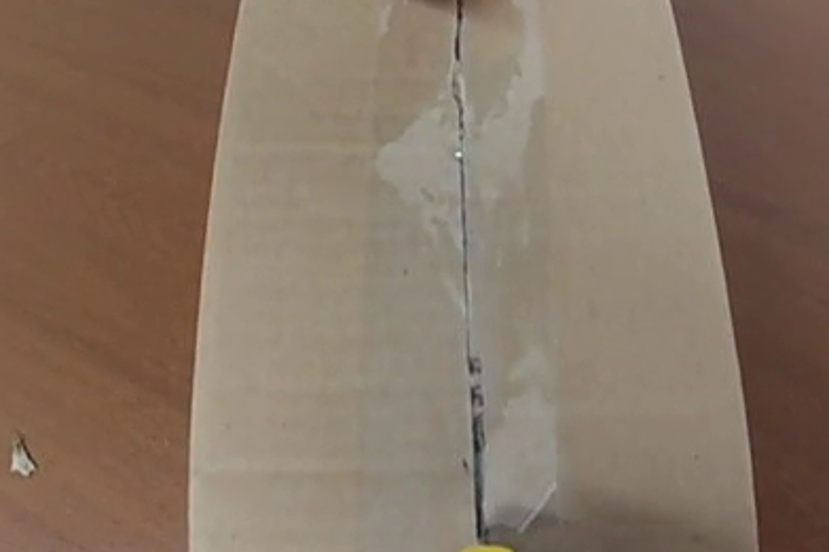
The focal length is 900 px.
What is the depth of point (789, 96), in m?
0.453
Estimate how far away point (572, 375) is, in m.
0.203
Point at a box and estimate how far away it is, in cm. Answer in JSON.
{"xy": [466, 328], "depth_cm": 20.5}
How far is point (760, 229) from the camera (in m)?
0.420
